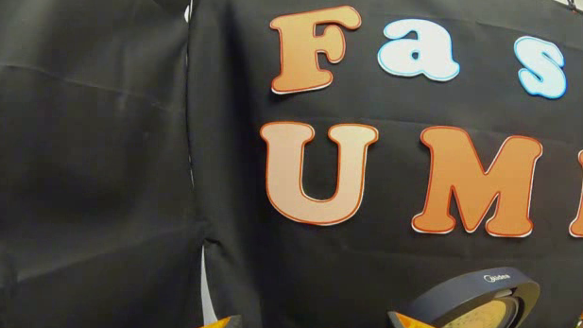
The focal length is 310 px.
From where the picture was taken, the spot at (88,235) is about 49.4 cm away.
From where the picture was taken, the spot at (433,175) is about 71.0 cm away.
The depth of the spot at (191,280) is 83.3 cm.
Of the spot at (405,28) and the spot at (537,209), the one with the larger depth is the spot at (405,28).
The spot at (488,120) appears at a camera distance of 67.2 cm.
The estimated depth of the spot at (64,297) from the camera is 38.7 cm.
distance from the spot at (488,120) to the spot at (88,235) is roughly 99.2 cm
